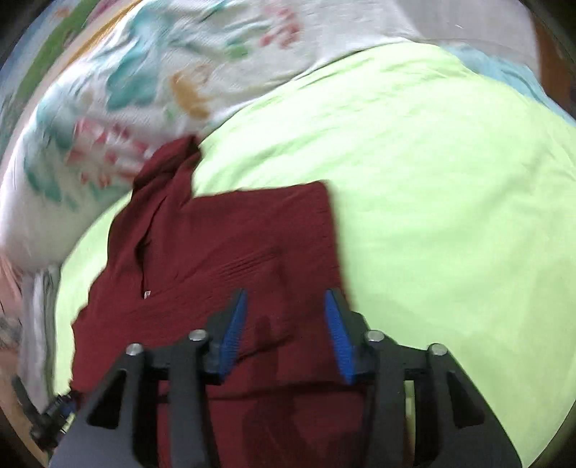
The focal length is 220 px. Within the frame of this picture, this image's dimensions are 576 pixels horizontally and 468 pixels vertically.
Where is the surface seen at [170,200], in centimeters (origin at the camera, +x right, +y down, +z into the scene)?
(-17.6, -5.6, 30.4)

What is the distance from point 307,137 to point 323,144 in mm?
30

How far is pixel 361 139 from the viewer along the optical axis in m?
0.23

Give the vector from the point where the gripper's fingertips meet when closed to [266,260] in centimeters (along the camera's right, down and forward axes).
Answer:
(-1.6, -1.7, 5.1)

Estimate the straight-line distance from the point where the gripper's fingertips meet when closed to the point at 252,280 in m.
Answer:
0.05

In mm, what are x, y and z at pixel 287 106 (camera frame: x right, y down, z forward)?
(5, -226, 335)

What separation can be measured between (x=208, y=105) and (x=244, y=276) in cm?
37.9

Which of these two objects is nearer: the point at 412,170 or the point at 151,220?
the point at 412,170

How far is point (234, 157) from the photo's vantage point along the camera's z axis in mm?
302

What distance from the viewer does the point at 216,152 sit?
0.35 metres

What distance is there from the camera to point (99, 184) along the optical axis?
364mm

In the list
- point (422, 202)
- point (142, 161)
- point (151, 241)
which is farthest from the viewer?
point (142, 161)

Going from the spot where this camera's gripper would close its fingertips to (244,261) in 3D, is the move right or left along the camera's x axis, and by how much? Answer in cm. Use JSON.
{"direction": "left", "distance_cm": 3.6}

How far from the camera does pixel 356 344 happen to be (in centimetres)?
7.2

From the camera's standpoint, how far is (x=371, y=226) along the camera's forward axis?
0.17 m

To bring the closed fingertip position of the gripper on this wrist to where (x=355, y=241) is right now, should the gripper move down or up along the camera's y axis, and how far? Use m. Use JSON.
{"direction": "up", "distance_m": 0.033}

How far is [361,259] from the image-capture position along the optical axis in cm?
15.9

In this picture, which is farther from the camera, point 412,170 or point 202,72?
point 202,72

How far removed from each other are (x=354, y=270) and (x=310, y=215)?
0.200ft

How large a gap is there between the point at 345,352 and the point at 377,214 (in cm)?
13.1

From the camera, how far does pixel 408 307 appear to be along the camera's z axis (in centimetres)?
12.5

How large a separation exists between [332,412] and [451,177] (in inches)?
8.48

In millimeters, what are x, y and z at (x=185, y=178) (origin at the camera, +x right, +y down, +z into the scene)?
(-157, -93, 317)

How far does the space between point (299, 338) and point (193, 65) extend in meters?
0.49

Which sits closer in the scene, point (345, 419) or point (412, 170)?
point (345, 419)

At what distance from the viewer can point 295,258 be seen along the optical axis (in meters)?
0.17

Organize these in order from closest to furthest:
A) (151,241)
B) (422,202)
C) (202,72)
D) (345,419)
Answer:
(345,419) < (422,202) < (151,241) < (202,72)
